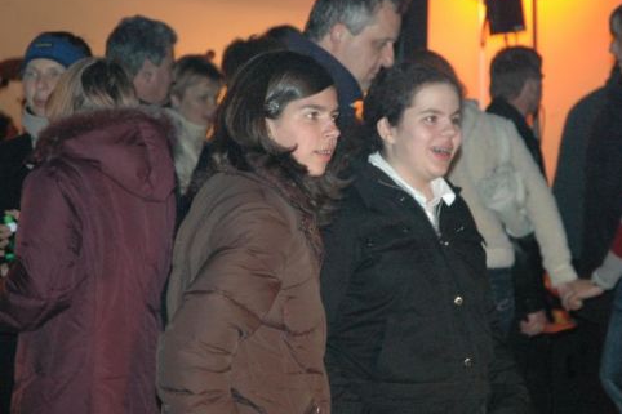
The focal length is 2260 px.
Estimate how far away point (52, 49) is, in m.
6.33
